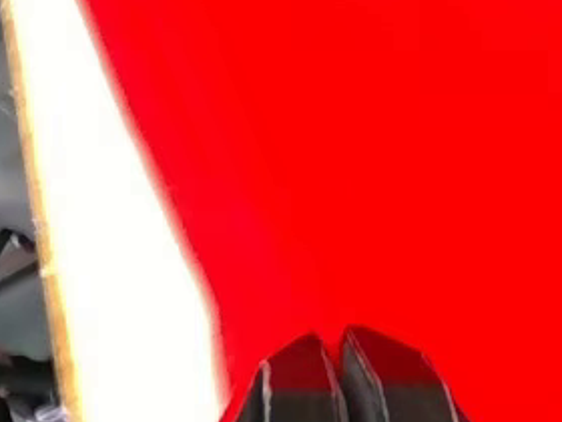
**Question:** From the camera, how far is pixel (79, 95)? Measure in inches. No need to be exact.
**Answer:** 9 inches.

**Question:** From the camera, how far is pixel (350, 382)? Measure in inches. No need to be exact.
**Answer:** 3 inches.

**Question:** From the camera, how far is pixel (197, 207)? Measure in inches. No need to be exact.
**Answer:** 8 inches.

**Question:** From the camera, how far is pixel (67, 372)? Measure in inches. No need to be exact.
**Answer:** 7 inches.

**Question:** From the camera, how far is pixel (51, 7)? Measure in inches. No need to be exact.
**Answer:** 10 inches.

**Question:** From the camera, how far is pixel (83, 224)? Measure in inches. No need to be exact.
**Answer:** 8 inches.

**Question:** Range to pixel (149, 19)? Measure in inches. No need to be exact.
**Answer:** 9 inches.

